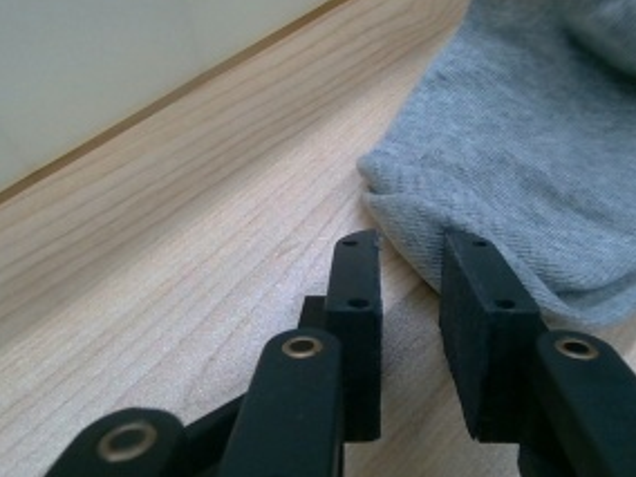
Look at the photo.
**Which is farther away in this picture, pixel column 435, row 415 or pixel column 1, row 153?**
pixel column 1, row 153

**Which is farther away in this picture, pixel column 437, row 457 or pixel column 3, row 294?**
pixel column 3, row 294

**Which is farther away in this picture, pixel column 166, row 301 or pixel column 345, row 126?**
pixel column 345, row 126

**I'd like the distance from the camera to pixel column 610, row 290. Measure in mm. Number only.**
95

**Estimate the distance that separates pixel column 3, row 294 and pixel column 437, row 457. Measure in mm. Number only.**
109

